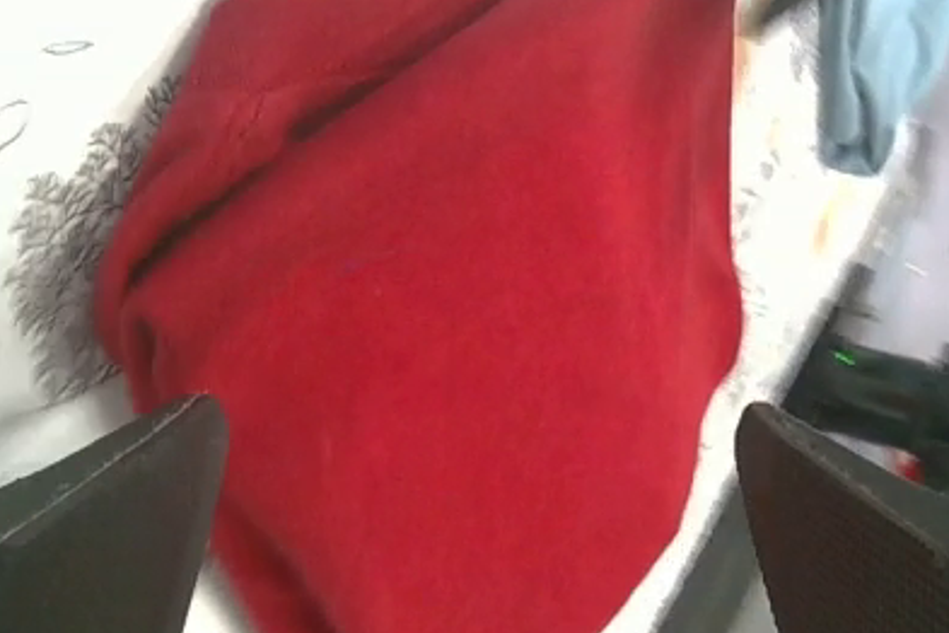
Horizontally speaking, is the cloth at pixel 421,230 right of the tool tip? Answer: no
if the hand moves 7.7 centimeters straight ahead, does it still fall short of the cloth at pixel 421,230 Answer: no
